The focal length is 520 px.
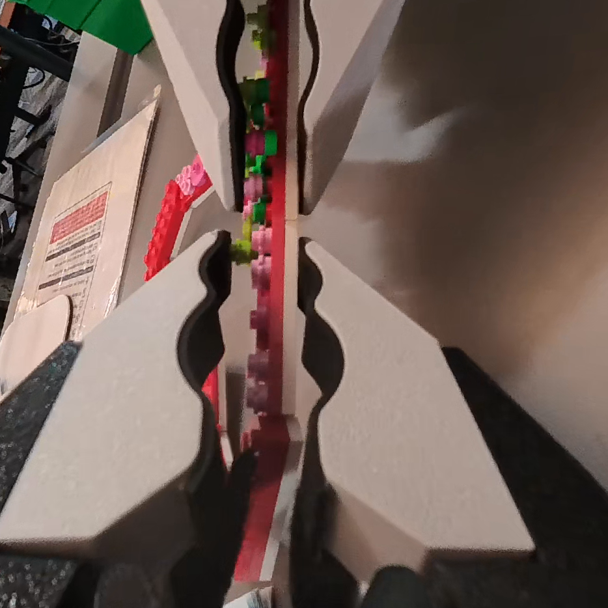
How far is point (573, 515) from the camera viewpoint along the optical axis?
0.233 feet

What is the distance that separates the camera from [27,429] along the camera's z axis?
0.246 feet

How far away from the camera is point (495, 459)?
3.05 inches

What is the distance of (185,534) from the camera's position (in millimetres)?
72

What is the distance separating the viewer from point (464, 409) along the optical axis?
86mm

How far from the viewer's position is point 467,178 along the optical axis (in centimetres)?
16.9

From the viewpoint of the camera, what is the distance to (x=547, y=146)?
15.3cm

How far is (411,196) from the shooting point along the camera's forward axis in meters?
0.182
